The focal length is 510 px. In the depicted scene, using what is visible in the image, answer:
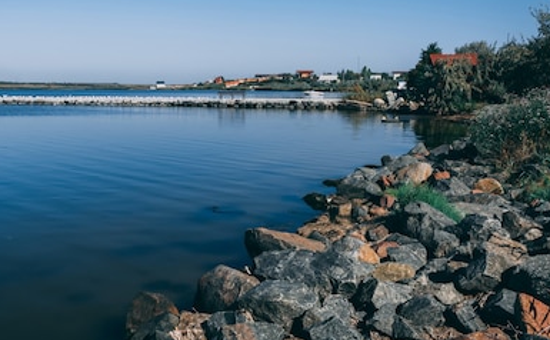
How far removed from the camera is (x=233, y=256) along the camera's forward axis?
1082cm

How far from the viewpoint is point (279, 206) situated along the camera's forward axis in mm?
15263

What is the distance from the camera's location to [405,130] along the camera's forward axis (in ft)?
142

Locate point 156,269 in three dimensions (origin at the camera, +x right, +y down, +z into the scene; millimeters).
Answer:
(-2329, 1950, 9738)

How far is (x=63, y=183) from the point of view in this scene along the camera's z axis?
17.1 m

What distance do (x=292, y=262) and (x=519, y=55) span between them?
4777 centimetres

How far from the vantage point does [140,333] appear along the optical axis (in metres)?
6.69

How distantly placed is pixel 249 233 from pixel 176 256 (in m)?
1.62

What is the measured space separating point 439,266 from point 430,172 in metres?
8.65

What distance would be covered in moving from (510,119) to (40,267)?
16.1 metres

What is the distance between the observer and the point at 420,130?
43.1 m

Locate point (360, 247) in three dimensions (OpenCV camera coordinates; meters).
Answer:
(1.46, 1.36, 9.06)

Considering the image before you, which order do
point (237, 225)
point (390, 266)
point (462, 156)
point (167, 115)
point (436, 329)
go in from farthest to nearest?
point (167, 115)
point (462, 156)
point (237, 225)
point (390, 266)
point (436, 329)

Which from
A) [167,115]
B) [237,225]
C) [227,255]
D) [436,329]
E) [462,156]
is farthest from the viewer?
[167,115]

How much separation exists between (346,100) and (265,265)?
228 ft

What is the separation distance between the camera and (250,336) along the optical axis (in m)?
5.94

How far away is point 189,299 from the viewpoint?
8.62 metres

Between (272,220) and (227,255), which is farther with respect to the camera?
(272,220)

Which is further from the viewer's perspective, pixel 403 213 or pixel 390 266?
pixel 403 213

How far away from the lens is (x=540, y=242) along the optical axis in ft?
30.5

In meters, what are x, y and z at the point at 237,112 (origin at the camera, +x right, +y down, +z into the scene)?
(-4.98, -7.61, 66.53)

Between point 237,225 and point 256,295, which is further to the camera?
point 237,225

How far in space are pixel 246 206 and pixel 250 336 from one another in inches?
359
